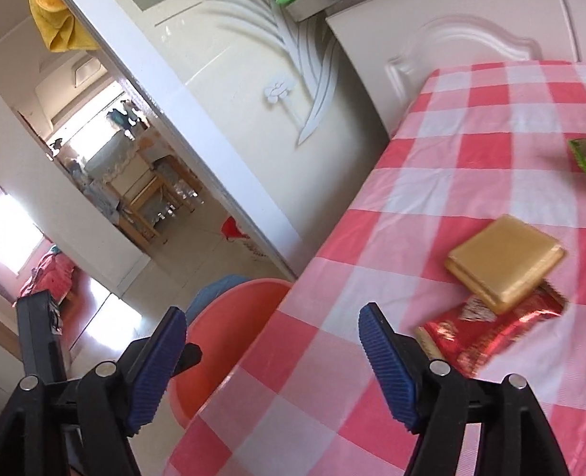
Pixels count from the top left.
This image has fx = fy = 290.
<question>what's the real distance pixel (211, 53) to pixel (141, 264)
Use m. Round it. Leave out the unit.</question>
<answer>2.13</answer>
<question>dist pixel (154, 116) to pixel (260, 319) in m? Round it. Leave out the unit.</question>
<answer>0.34</answer>
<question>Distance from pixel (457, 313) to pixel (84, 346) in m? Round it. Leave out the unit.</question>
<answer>2.60</answer>
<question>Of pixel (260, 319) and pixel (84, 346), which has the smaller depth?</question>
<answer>pixel (260, 319)</answer>
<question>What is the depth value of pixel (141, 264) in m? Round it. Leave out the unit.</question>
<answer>2.14</answer>
